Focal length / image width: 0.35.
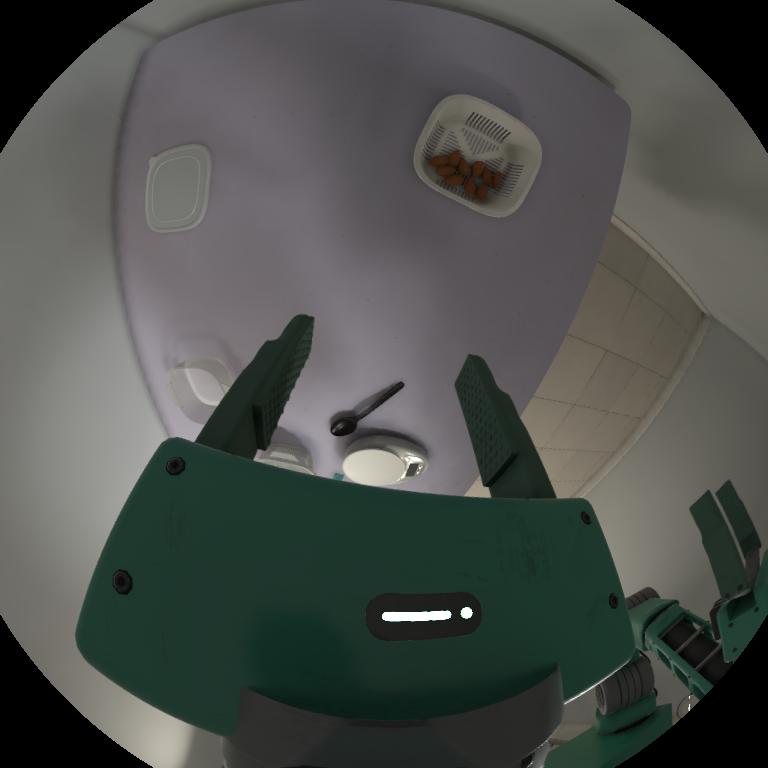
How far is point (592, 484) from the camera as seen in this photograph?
1.869 meters

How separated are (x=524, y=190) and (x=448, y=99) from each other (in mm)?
117

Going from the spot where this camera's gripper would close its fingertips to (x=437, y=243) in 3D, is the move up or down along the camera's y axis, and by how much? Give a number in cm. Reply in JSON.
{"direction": "up", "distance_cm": 13.9}

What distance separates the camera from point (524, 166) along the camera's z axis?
191 millimetres

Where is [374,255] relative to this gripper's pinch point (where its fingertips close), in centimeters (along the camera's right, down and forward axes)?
(-1.4, -12.6, 13.7)

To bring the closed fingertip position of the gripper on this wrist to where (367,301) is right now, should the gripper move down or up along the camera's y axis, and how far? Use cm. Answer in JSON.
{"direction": "up", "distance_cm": 8.1}

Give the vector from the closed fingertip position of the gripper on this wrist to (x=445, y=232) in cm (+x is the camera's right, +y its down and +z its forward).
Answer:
(6.6, -15.0, 11.8)

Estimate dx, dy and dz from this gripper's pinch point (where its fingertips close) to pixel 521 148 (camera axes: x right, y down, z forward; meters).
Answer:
(0.143, -0.231, 0.037)

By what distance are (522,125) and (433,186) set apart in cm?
12.2

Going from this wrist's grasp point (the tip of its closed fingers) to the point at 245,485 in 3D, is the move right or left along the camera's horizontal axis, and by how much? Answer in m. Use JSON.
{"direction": "left", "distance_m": 0.027}

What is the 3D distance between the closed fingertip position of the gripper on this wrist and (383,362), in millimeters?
222

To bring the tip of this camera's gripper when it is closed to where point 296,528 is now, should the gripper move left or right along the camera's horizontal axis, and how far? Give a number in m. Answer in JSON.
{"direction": "left", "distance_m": 0.017}

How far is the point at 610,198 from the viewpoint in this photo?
203mm

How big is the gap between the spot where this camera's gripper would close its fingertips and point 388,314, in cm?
19.2

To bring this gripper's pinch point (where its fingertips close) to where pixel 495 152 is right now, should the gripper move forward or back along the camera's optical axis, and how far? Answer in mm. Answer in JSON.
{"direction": "forward", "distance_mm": 55}

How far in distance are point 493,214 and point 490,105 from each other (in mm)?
120

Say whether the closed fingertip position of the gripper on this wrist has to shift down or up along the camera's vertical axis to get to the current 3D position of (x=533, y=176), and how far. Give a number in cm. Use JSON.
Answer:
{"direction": "up", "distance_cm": 18.5}

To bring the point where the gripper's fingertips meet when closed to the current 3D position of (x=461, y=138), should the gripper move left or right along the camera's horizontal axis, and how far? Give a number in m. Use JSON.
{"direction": "right", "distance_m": 0.079}

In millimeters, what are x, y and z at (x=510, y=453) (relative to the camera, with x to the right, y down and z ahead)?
(44, 24, 86)

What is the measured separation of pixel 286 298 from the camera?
0.312m
